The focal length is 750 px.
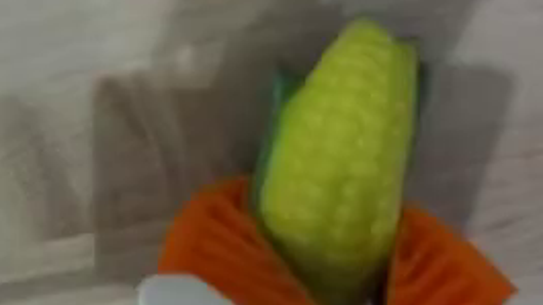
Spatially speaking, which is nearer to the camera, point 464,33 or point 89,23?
point 89,23

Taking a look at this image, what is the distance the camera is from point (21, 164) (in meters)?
0.192

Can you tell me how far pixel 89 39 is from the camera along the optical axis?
0.182 m

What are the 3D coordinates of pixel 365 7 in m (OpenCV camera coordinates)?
(0.022, -0.035, 0.194)

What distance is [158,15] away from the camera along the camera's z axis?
0.602 ft

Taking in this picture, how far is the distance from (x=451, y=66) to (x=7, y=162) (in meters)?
0.117

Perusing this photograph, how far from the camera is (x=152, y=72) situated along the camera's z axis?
7.45 inches

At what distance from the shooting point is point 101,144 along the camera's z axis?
19.4 cm

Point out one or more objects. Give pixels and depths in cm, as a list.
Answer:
- vegetable (343,158): 18.3 cm

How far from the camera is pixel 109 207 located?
0.664ft

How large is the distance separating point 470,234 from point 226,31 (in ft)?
0.309

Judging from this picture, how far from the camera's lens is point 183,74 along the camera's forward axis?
19.1cm

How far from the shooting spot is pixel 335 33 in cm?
19.5

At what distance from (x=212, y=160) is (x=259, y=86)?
0.023 metres

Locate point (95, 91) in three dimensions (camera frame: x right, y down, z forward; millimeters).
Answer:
(-45, -16, 188)

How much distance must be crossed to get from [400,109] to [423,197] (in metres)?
0.041
